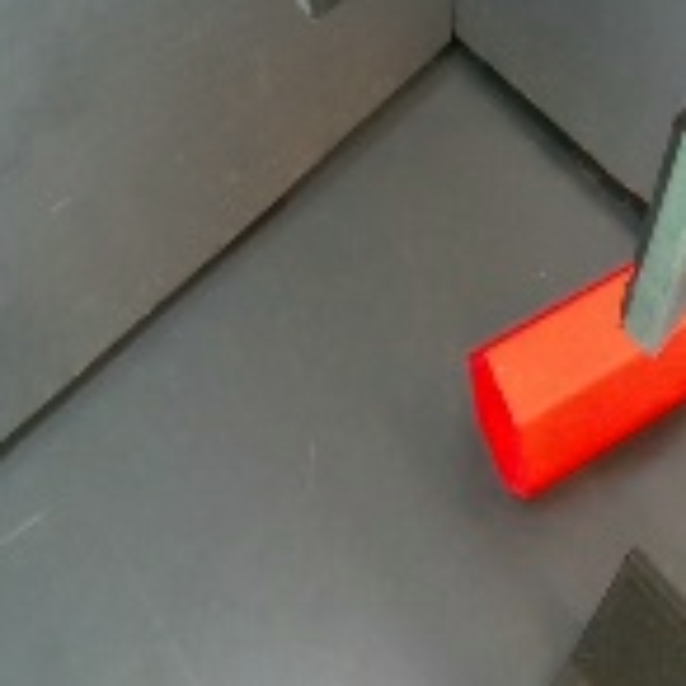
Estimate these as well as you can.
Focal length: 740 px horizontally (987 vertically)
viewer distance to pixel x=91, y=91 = 324 millimetres.
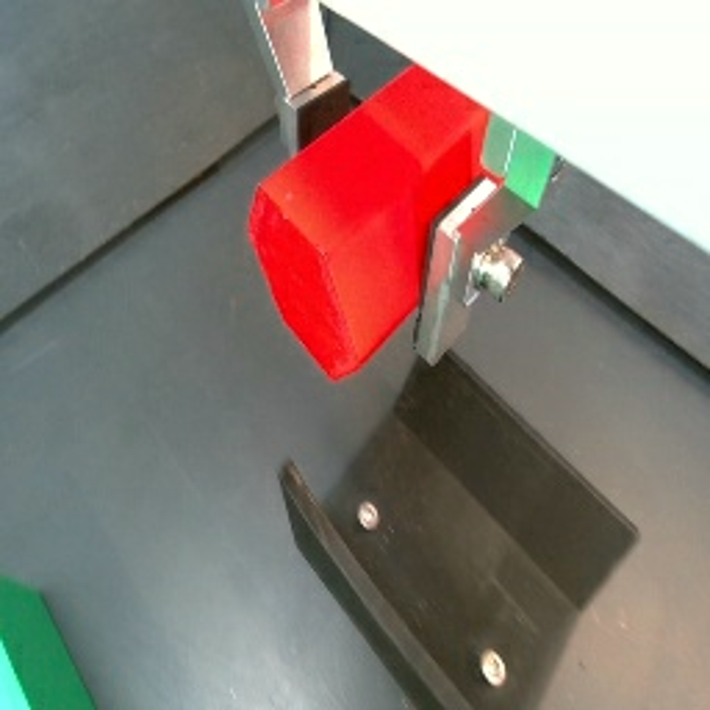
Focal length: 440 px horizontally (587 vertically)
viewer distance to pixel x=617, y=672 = 202 millimetres.
